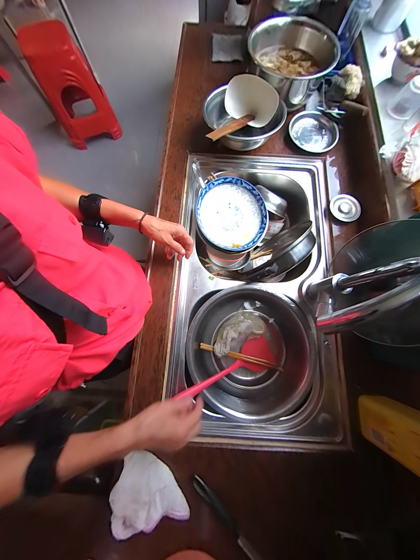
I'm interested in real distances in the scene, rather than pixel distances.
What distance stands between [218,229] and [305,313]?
0.34m

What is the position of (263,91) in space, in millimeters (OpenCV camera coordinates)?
(145, -511, 499)

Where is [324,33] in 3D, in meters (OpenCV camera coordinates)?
(0.328, -0.708, 0.530)

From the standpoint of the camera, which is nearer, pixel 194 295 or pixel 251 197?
pixel 194 295

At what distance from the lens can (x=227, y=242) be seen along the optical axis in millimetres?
540

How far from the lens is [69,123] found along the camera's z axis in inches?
58.09

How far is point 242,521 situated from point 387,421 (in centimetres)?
33.3

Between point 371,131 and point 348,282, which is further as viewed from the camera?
point 371,131

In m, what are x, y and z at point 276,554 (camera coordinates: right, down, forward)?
(0.119, 0.491, 0.330)

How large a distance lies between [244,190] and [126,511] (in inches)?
29.99

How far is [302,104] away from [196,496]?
106.2 centimetres

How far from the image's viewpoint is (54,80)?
1236mm

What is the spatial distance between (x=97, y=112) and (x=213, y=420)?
214.3 centimetres

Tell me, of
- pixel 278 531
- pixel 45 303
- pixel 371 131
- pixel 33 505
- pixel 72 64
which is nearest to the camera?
pixel 45 303

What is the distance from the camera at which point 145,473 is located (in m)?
0.36

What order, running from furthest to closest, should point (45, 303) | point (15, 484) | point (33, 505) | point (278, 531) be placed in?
point (33, 505) > point (278, 531) > point (15, 484) > point (45, 303)

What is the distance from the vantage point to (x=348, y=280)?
1.181 ft

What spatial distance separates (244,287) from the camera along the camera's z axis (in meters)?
0.50

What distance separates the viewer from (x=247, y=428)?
0.42m

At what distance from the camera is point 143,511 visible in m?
0.34

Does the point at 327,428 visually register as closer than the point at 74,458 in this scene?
No

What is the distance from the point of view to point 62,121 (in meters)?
1.47

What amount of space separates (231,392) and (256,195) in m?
0.56
